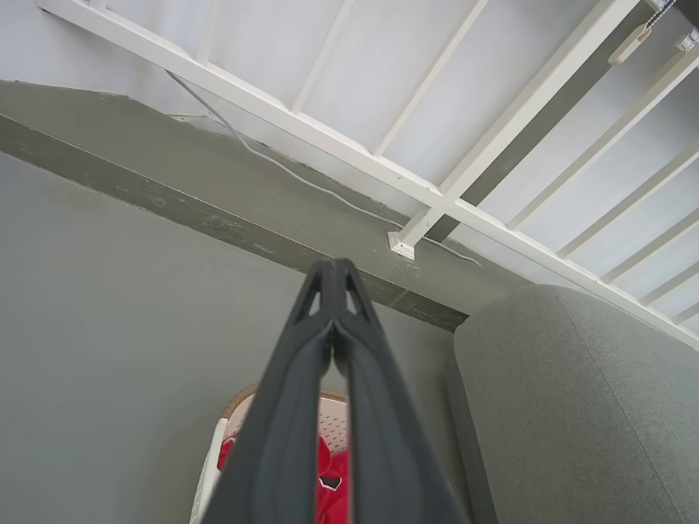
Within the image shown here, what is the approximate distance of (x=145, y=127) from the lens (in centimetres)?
70.4

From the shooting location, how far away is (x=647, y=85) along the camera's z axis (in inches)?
33.45

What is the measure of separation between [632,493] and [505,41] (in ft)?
2.903

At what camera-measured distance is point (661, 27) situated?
0.752m

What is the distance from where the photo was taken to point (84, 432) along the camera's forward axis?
398mm

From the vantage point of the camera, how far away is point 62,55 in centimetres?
60.2

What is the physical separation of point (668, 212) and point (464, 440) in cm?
87.7

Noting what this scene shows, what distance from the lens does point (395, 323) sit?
33.05 inches

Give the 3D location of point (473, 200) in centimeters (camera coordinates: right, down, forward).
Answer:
(35.6, -17.8, 105.6)

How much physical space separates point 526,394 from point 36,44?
1012 millimetres

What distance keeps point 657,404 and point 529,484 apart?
0.194 meters

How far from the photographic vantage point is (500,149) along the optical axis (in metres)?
0.752

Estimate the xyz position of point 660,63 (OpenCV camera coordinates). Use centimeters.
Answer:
(70.4, -44.8, 81.1)

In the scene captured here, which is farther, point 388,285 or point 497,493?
point 388,285

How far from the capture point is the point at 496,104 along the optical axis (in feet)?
3.071

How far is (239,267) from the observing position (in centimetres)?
69.7

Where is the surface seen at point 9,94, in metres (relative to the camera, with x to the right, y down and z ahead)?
(-0.610, -0.301, 0.558)

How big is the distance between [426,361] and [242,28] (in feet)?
2.840

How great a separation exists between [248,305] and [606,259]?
3.451ft

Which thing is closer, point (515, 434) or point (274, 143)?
point (515, 434)

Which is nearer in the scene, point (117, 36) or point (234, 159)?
point (117, 36)
